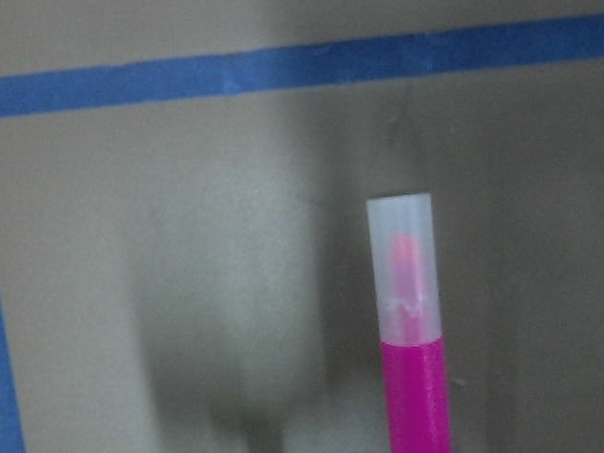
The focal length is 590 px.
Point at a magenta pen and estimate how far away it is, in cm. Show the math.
Position in the image: (401, 227)
Opposite edges: (386, 394), (446, 389)
Apparent span = sqrt((446 - 386)^2 + (394 - 389)^2) = 60 px
True span ≈ 1.5 cm
Distance = focal length * true span / apparent span = 590 * 1.5 / 60 = 14.8 cm
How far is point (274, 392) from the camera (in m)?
0.155
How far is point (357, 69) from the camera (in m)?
0.144
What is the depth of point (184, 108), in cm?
14.6
